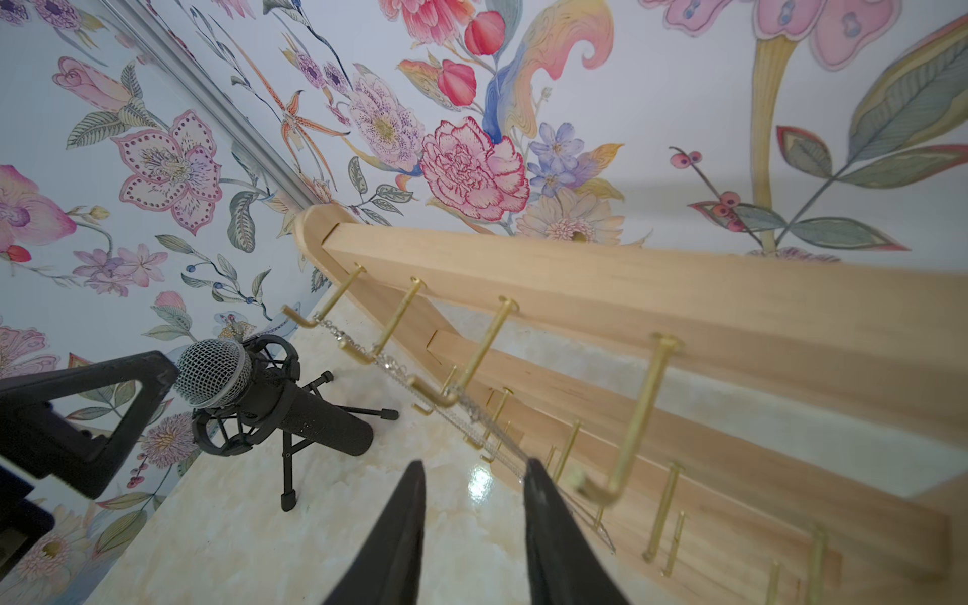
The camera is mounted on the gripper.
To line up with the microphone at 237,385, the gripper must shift left.
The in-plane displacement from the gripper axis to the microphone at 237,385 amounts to 19 cm left and 9 cm down.
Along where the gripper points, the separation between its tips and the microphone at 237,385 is 14 cm.
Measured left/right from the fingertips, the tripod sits 11 cm left.
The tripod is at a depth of 42 cm.
